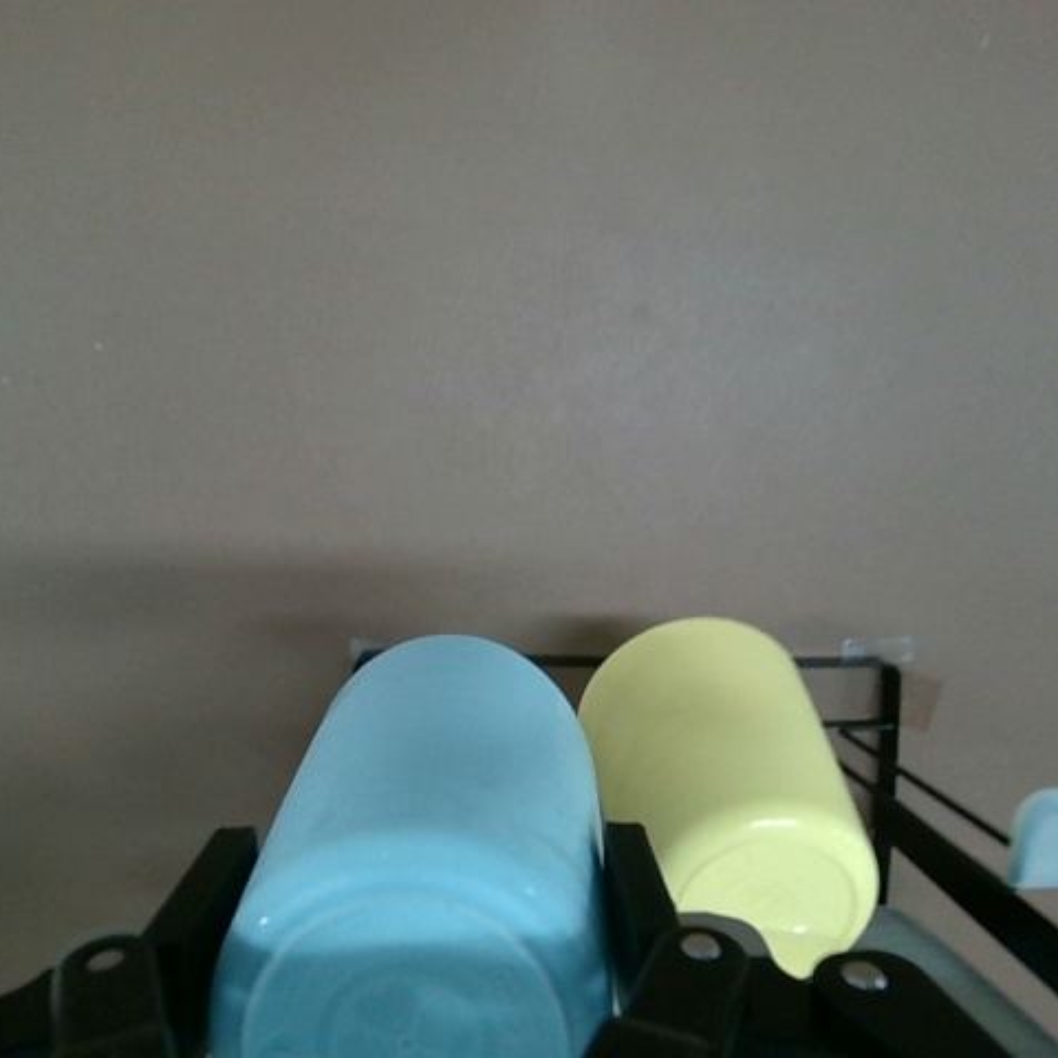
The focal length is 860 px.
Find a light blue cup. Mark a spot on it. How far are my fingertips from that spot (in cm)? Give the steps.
Where the fingertips would meet: pixel (431, 861), depth ~ 16.4 cm
Light blue cup: pixel (417, 920), depth ~ 11.6 cm
Ahead = object depth - fingertip depth = 11.6 - 16.4 = -4.8 cm
Right of the fingertips ~ 0.1 cm
Down from the fingertips ~ -1.0 cm
Total distance = sqrt(ahead**2 + right**2 + down**2) = sqrt((-4.8)**2 + 0.1**2 + (-1.0)**2) = 4.9 cm
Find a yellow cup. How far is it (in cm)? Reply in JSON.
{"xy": [710, 750], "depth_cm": 22.2}
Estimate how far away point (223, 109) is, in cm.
33.8
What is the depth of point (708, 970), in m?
0.11
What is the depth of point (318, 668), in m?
0.36
